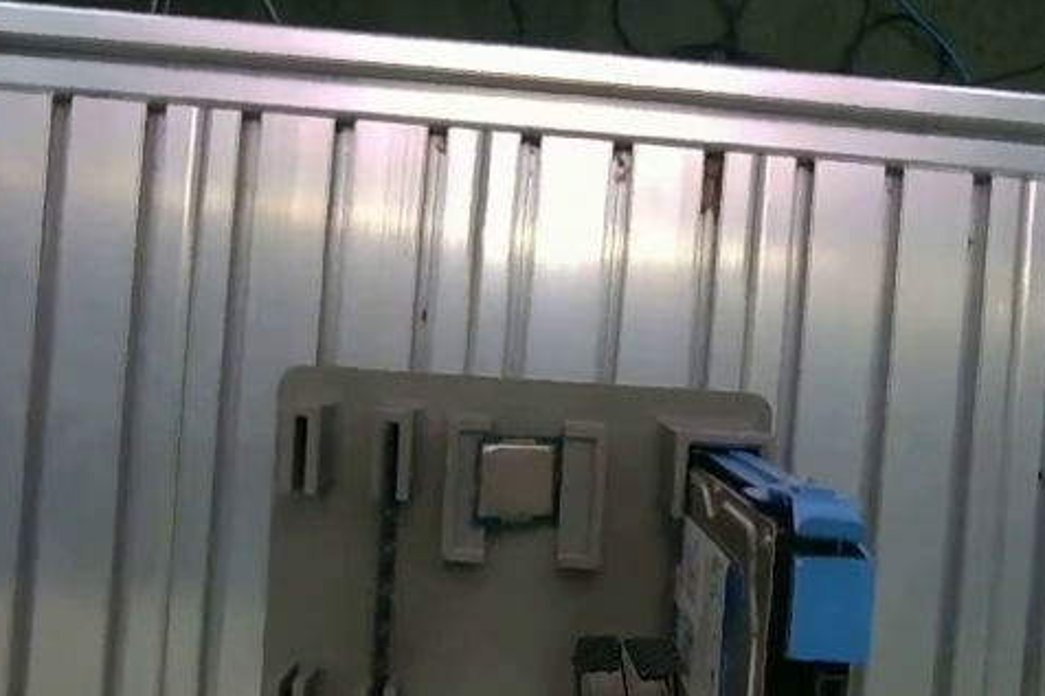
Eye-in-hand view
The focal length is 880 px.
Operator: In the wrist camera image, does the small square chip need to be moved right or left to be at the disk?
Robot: right
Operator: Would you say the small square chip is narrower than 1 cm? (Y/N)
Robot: N
